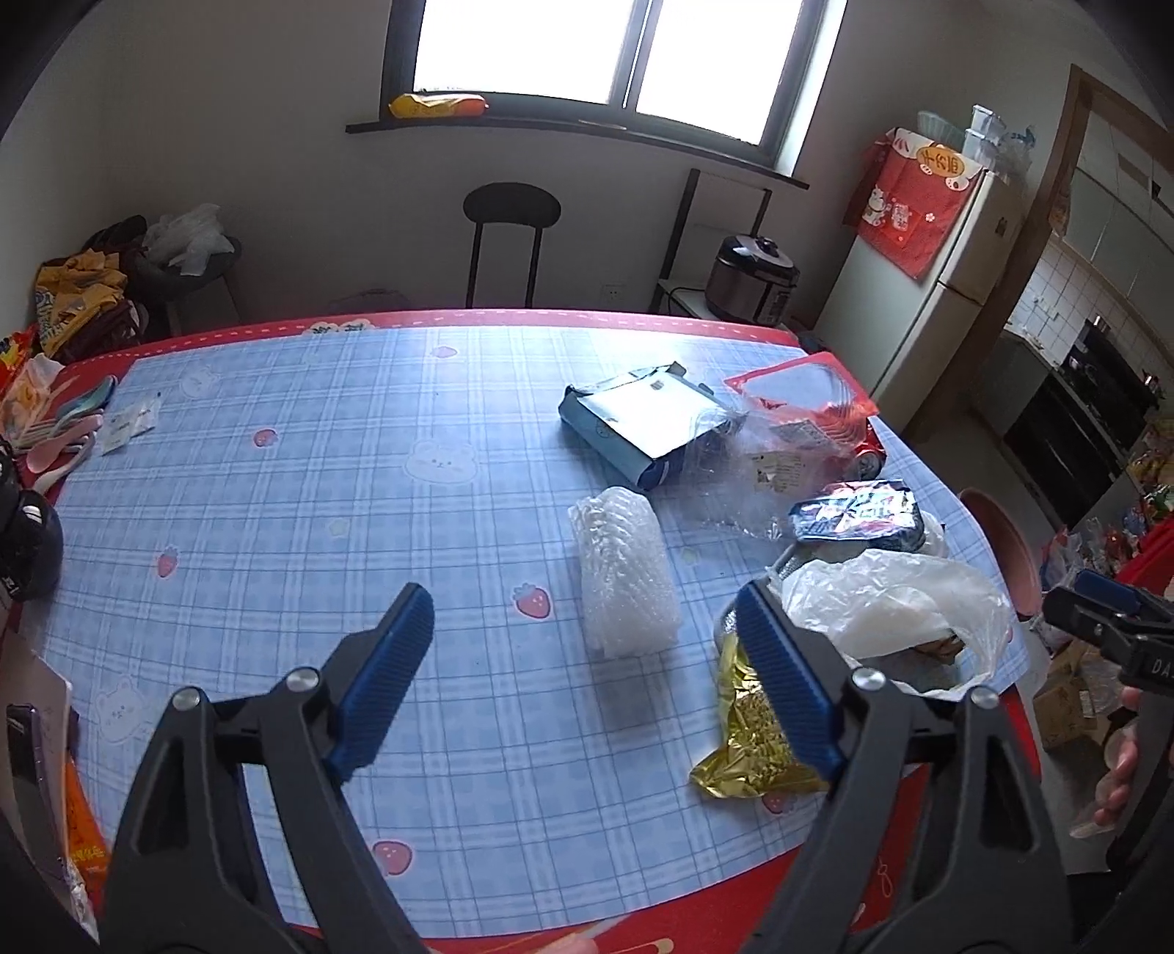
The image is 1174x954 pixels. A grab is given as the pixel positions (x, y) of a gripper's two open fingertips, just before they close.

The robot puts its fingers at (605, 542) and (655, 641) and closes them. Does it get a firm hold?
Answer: No

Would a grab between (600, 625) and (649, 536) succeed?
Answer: No

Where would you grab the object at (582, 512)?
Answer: [[569, 574], [677, 569]]

